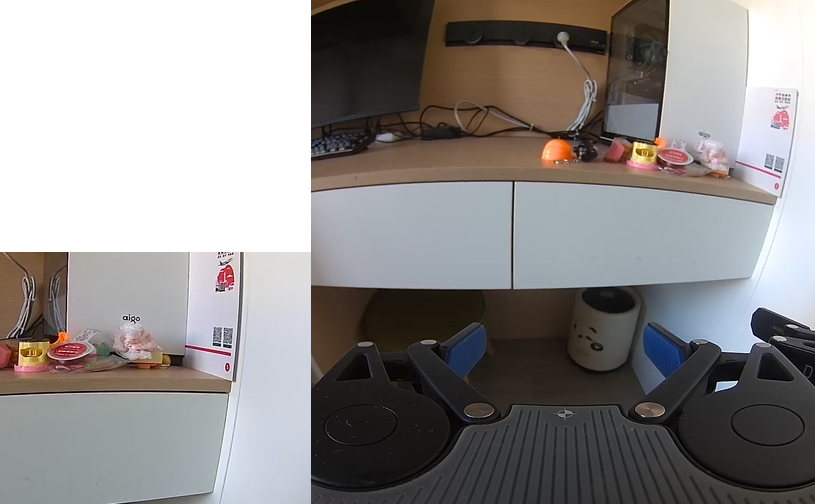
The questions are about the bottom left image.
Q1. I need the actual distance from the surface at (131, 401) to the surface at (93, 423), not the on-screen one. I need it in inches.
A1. 2.2 in or so.

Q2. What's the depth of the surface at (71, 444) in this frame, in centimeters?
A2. About 40.4 cm from the camera.

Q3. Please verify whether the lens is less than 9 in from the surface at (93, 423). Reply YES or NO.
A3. NO

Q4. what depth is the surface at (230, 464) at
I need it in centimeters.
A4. About 48.1 cm from the camera.

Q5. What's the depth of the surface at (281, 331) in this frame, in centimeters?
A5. Its depth is about 39.8 cm.

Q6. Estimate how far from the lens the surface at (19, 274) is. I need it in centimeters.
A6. About 85.7 cm from the camera.

